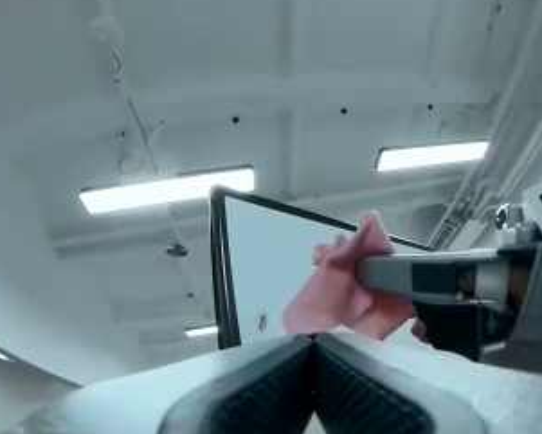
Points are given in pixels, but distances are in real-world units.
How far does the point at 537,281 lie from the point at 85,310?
4.017 metres

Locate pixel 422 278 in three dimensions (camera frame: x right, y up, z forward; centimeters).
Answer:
(9.9, -4.2, 16.4)

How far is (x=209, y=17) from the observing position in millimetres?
1721

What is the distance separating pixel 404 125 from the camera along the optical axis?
8.564ft

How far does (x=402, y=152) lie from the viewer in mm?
1852

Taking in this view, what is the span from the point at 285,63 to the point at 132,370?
174.81 inches

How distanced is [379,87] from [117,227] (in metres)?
2.956

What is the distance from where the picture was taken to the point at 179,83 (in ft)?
6.734

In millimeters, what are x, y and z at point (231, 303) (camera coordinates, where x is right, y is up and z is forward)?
(-46, -99, 308)

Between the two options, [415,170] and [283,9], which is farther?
[415,170]

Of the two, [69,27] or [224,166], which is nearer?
[69,27]

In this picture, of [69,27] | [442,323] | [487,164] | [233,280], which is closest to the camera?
[442,323]

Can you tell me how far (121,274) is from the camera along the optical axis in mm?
3183

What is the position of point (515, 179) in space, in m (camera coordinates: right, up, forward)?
(2.636, 0.368, 2.256)

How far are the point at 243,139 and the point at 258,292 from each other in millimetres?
2296

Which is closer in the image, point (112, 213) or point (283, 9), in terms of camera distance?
point (283, 9)

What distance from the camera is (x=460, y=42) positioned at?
2011 mm

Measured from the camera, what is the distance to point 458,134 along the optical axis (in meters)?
2.786

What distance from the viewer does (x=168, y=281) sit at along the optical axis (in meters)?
3.443

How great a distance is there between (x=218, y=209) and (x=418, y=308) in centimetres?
29.6

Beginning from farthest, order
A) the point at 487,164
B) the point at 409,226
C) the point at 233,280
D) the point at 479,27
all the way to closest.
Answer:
the point at 409,226
the point at 487,164
the point at 479,27
the point at 233,280

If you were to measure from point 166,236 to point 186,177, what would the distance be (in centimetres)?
133.3

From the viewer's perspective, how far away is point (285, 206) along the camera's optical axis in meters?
0.497
